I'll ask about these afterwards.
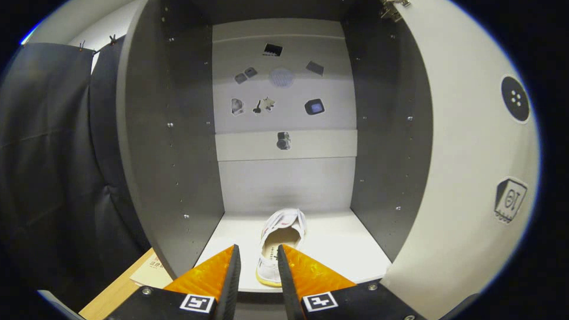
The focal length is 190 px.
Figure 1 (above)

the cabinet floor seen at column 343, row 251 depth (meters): 0.296
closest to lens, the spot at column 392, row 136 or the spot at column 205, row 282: spot at column 205, row 282
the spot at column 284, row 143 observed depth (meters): 0.436
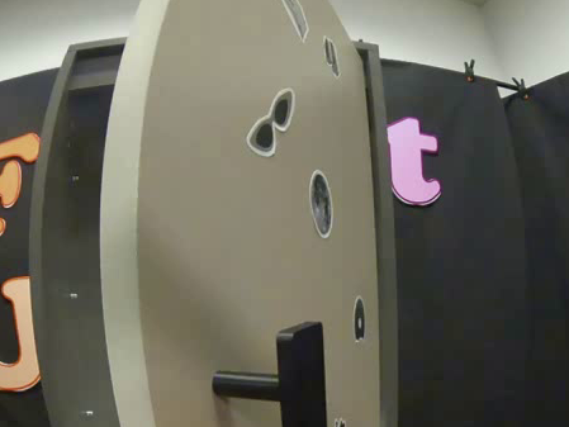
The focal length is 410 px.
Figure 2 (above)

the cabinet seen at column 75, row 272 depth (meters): 0.452
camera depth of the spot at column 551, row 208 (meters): 0.993
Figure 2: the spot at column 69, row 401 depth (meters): 0.362
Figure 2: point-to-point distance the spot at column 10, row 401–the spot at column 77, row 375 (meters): 0.527
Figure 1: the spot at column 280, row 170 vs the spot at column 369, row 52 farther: spot at column 280, row 170
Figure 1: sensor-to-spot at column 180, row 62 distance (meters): 0.250
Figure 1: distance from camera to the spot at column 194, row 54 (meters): 0.299
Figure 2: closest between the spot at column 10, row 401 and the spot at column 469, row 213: spot at column 10, row 401
